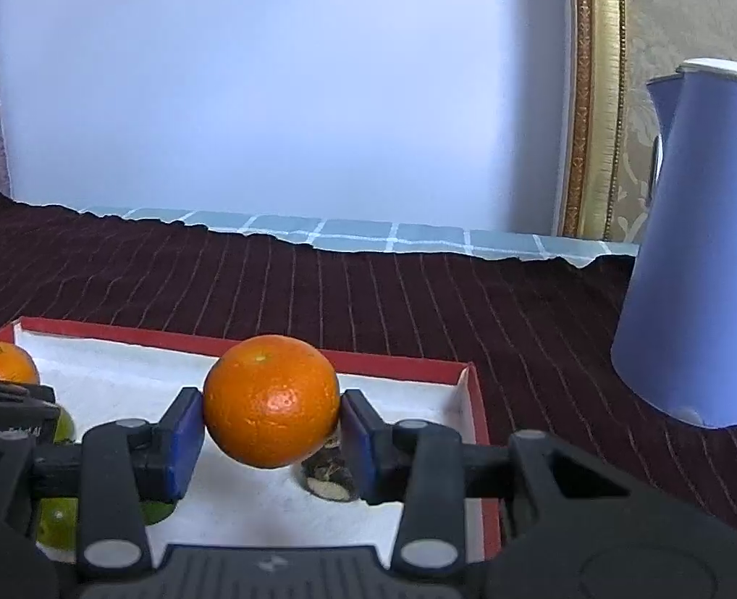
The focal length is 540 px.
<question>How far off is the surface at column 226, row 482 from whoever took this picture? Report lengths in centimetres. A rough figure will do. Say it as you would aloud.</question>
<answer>twenty-six centimetres</answer>
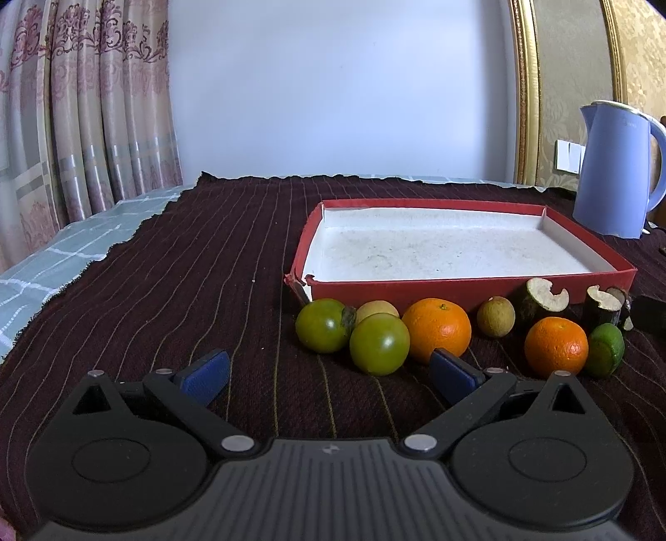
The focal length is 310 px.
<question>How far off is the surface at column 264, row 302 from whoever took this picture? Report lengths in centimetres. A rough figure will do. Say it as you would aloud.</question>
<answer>twenty-three centimetres</answer>
